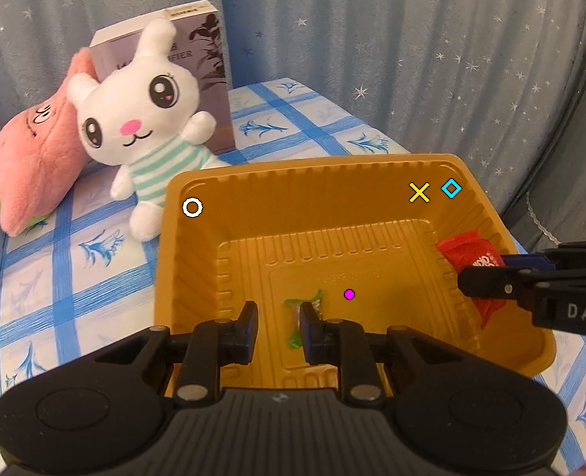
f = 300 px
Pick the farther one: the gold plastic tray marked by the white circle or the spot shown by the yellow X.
The spot shown by the yellow X
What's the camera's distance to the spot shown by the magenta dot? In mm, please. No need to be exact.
240 mm
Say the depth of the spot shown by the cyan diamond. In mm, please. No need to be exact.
256 mm
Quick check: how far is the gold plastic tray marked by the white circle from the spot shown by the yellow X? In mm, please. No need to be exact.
209 mm
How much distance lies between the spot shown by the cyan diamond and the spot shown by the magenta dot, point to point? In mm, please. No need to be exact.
144 mm
